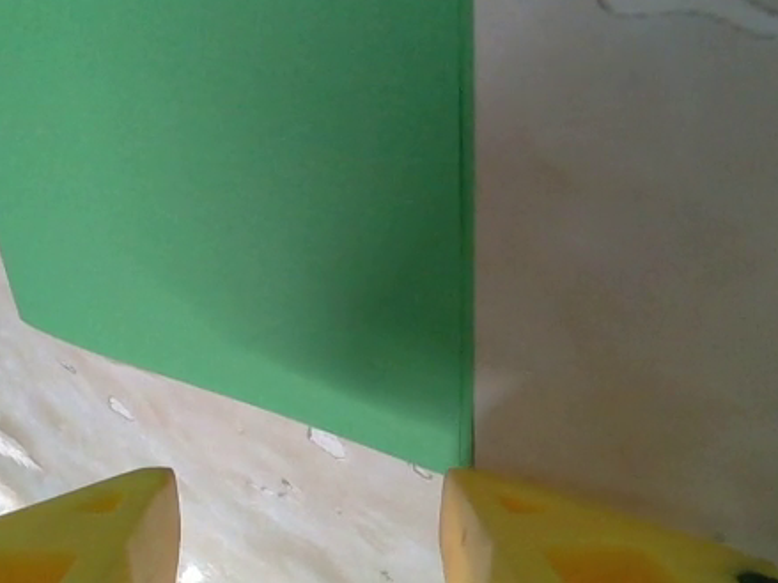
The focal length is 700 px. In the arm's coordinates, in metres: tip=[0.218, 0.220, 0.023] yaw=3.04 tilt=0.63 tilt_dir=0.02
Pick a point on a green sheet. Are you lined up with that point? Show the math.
Green sheet: at (197, 9)
Spot straight below the gripper: (367, 438)
Gap right in the image ~ -0.026 m
Gap up in the image ~ 0.059 m
Image right, in the arm's axes = (cos(yaw), sin(yaw)) = (cos(3.04), sin(3.04)) = (-0.995, 0.101)
Image up, in the arm's axes = (-sin(yaw), cos(yaw)) = (-0.101, -0.995)
Move = gap right * image right + gap up * image up = -0.026 * (-0.995, 0.101) + 0.059 * (-0.101, -0.995) = (0.020, -0.061) m
Goal = tip + move = (0.218, 0.220) + (0.020, -0.061) = (0.238, 0.159) m
Length of the move = sqrt(0.020**2 + (-0.061)**2) = 0.064 m
Lined up (within 0.02 m)? 0.064 >= 0.02, so no
